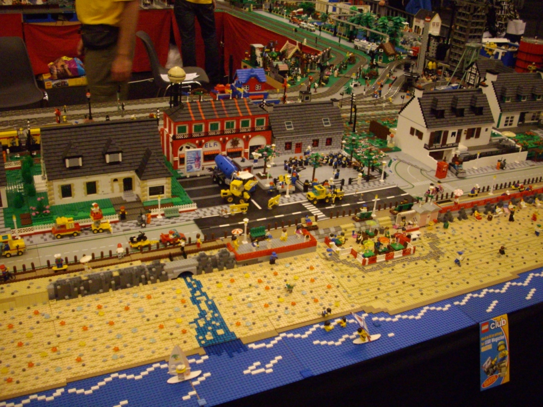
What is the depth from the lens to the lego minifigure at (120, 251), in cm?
159.8
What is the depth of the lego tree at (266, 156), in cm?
214.3
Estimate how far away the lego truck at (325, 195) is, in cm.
198.8
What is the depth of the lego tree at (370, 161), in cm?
219.8
